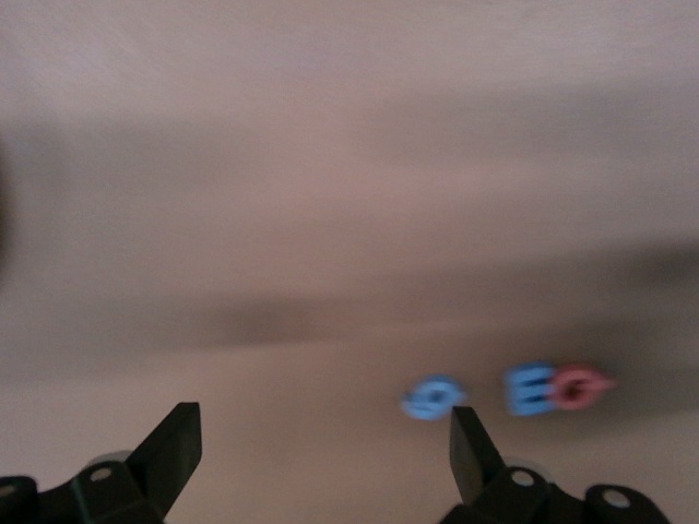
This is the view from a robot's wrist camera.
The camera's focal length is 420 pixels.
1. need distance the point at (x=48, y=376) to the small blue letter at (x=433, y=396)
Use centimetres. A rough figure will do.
24 cm
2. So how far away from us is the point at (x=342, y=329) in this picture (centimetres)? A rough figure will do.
26 cm
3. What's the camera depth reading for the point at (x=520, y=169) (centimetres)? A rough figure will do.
23 cm
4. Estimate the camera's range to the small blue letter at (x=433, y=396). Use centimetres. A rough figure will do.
28 cm
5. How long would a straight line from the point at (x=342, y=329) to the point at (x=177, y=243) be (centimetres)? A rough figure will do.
11 cm
